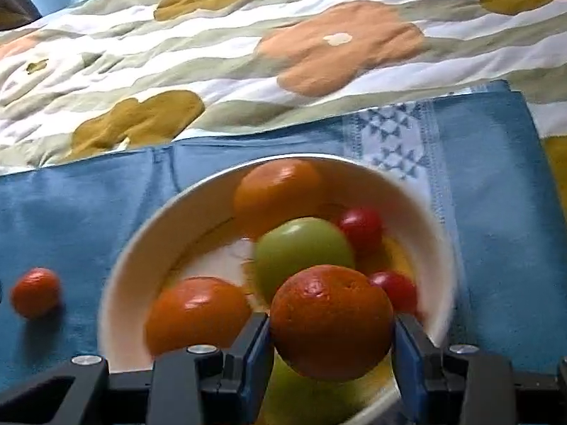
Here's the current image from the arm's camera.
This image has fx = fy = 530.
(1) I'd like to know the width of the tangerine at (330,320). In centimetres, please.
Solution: I'd estimate 3.1 cm.
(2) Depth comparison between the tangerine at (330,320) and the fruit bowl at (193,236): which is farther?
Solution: Farther: the fruit bowl
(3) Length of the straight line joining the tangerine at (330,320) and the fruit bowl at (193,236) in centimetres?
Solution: Just about 23.8 cm.
